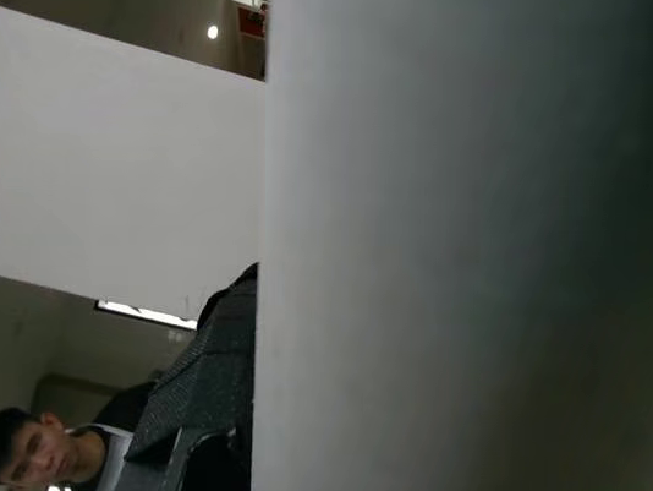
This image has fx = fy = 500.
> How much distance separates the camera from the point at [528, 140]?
40 millimeters
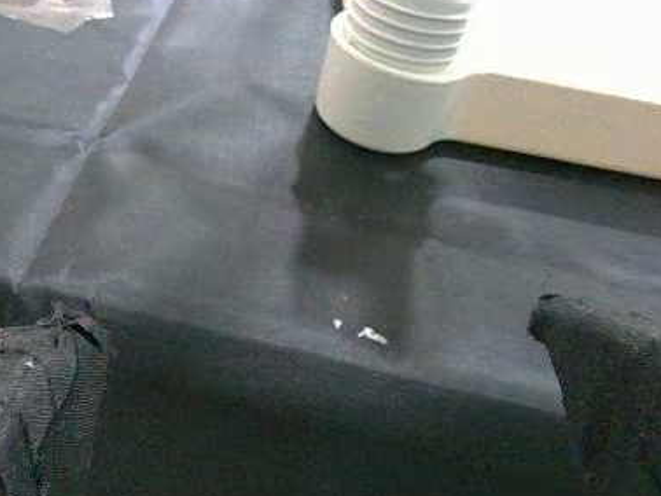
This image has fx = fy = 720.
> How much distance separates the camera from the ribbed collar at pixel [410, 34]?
252 millimeters
